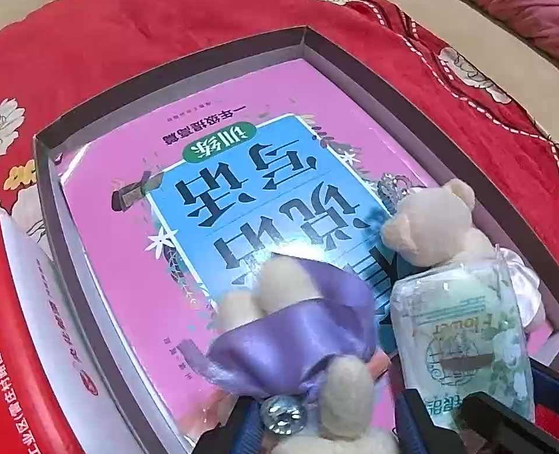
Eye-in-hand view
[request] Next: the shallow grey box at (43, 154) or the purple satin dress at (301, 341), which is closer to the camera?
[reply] The purple satin dress.
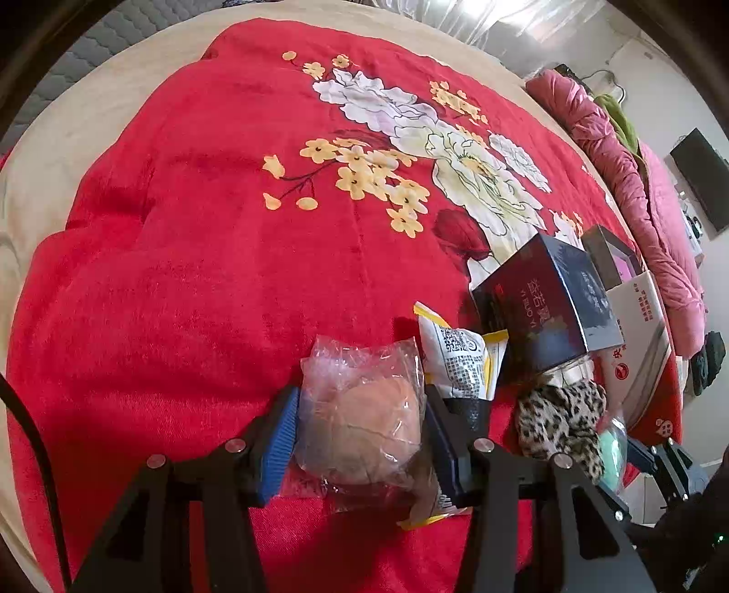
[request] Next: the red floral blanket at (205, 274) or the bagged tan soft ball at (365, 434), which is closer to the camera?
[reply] The bagged tan soft ball.
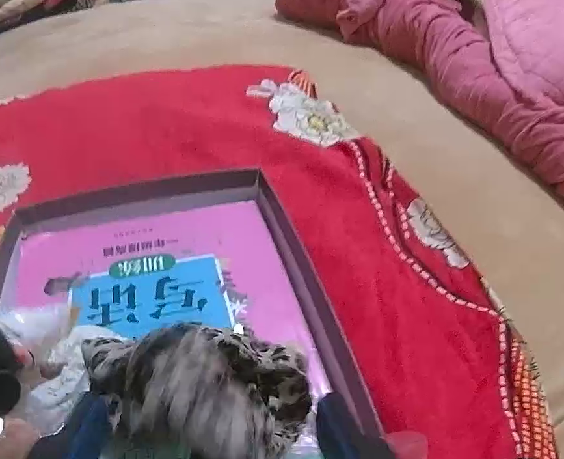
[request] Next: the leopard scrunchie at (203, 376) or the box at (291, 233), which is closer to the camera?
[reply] The leopard scrunchie.
